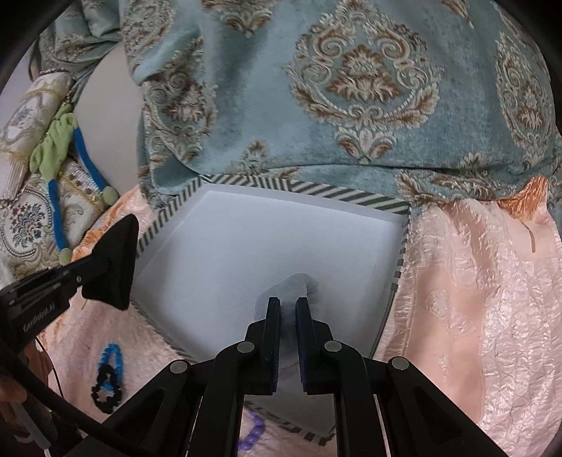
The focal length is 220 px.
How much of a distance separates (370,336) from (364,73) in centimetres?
30.7

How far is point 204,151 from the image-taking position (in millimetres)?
355

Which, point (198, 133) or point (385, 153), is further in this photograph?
point (198, 133)

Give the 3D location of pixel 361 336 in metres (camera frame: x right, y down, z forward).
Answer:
(0.066, 0.073, 0.163)

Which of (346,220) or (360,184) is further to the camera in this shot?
(360,184)

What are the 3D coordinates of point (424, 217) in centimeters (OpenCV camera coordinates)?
(16.0, -3.7, 20.7)

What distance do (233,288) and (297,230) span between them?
0.10 meters

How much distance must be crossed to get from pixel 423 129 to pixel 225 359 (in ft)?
1.04

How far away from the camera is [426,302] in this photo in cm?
15.1

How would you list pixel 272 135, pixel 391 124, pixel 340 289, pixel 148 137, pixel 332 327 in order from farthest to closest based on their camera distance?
pixel 148 137 → pixel 272 135 → pixel 391 124 → pixel 340 289 → pixel 332 327

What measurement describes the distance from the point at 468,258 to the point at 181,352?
1.047 feet

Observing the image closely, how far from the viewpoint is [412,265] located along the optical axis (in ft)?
0.60

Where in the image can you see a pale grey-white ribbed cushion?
(298, 281)

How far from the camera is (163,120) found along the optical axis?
0.972 feet

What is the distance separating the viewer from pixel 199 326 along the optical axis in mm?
206

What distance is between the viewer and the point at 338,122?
0.25 metres

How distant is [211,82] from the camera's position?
245 mm

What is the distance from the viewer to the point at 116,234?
7.06 inches
